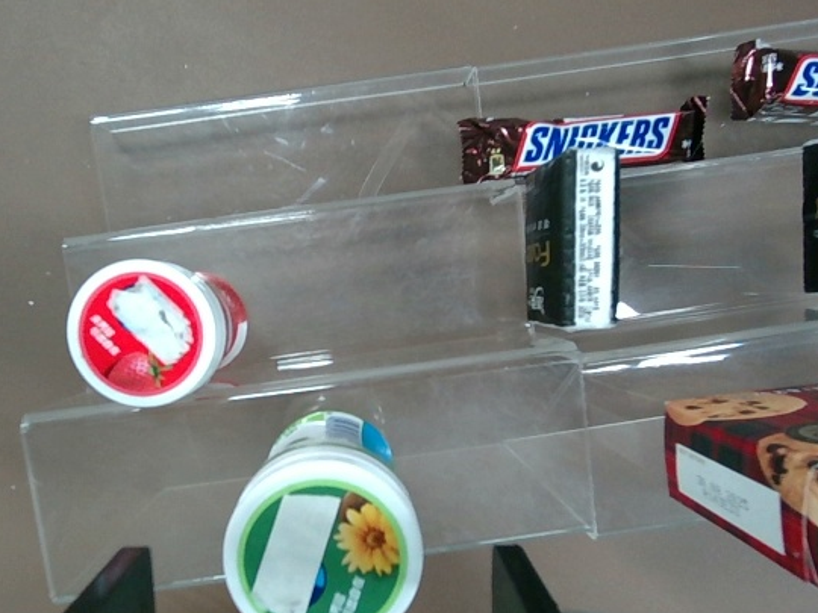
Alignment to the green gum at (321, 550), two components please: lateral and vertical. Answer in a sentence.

Translate 0.1 centimetres left and 0.1 centimetres up.

